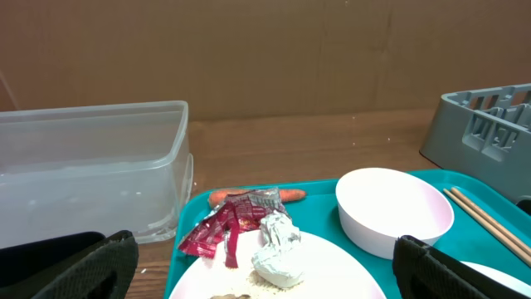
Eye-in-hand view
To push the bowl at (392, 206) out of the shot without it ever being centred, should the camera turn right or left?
left

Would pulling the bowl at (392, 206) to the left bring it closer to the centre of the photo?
yes

